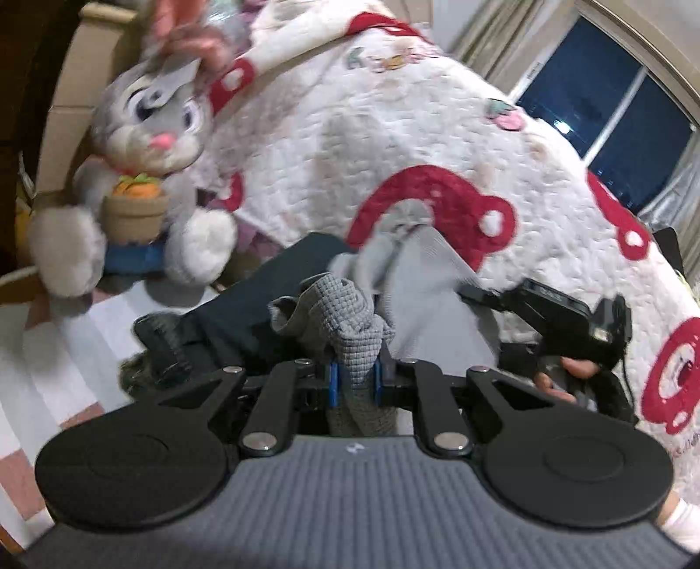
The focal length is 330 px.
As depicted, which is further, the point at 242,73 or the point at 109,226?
the point at 242,73

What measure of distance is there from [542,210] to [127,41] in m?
0.628

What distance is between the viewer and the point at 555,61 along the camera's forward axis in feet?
5.045

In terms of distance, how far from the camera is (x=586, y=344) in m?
0.237

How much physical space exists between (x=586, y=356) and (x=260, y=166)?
0.484 metres

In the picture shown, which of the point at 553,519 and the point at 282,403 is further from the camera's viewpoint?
the point at 282,403

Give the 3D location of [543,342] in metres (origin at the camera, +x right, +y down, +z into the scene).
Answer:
(0.183, 0.066, 0.275)

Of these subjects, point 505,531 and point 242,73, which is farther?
point 242,73

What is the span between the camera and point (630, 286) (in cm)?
38.0

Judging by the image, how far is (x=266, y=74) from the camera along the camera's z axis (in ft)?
1.443

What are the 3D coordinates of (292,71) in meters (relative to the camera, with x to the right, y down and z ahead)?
(-0.097, -0.317, 0.438)

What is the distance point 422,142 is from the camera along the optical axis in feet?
1.418

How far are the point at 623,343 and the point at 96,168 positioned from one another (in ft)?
2.006

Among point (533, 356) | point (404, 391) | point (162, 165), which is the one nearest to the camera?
point (404, 391)

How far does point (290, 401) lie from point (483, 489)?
5.1 cm

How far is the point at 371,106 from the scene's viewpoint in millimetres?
438

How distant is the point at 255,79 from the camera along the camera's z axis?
43.8 cm

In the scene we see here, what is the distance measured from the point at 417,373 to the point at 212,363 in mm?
141

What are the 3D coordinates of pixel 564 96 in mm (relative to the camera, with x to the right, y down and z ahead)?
(1389, -1175, 1597)

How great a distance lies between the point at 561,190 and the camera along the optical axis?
0.400m

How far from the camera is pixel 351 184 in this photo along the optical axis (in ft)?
1.520

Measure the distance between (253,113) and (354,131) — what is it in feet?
0.554

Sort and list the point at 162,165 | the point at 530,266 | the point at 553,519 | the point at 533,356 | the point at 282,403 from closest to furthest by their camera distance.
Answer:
the point at 553,519 → the point at 282,403 → the point at 533,356 → the point at 162,165 → the point at 530,266
